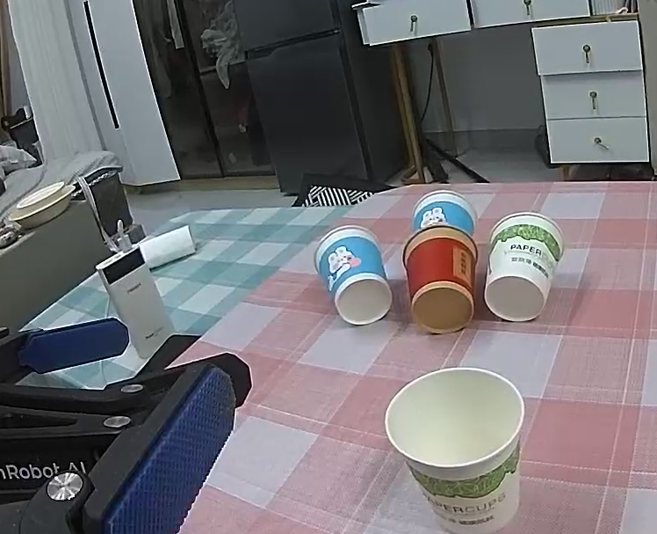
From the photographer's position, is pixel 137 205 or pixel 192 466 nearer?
pixel 192 466

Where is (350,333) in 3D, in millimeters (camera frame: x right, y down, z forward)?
(20, 64, 522)

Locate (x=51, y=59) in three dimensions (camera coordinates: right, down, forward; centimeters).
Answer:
(-180.1, -120.4, 287.6)

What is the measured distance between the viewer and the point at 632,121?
1498mm

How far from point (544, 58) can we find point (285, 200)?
1257 millimetres

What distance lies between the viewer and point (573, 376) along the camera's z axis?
37.4 cm

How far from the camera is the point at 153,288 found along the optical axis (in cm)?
76.1

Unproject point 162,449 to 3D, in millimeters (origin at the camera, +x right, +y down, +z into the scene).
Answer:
(-32, 34, 94)

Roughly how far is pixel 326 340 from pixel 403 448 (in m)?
0.241

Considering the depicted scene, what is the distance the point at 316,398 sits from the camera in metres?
0.448

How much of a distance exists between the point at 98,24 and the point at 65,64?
1.249 ft

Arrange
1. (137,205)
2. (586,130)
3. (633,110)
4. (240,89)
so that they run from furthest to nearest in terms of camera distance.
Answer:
1. (137,205)
2. (240,89)
3. (586,130)
4. (633,110)

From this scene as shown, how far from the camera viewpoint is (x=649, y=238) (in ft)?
1.654

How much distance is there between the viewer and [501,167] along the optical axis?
83.00 inches

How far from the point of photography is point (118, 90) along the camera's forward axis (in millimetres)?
2932

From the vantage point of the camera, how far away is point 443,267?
467 millimetres

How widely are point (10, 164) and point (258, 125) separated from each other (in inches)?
50.10

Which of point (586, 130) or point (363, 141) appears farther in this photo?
point (363, 141)

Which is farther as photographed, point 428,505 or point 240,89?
point 240,89

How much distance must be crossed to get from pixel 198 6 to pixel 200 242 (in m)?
1.784

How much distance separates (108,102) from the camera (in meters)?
3.044

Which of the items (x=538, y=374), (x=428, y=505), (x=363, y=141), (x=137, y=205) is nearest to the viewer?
(x=428, y=505)

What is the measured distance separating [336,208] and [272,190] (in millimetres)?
1513
